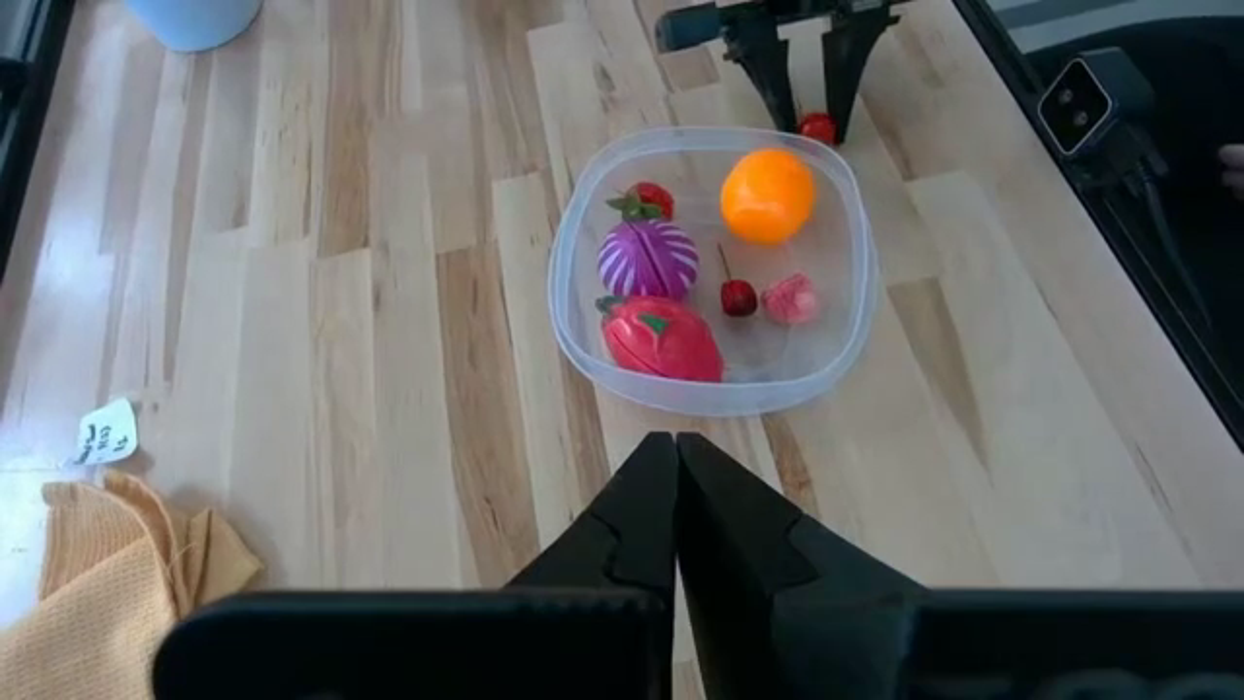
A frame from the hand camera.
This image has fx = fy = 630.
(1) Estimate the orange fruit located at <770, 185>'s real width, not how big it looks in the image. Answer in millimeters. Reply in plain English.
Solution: I'd put it at 51mm.
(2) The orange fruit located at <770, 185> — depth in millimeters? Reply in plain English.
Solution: It's 358mm away.
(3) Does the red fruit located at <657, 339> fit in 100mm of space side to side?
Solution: Yes.
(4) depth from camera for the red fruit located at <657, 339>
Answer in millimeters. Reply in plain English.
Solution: The red fruit located at <657, 339> sits about 332mm away.
